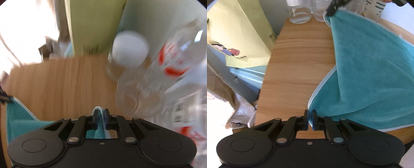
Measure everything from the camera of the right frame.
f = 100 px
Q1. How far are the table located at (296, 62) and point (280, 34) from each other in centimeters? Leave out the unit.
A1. 13.3

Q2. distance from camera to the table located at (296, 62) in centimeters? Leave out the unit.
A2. 22.6

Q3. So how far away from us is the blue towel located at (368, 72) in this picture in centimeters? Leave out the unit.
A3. 18.3

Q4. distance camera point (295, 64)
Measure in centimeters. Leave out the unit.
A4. 22.4

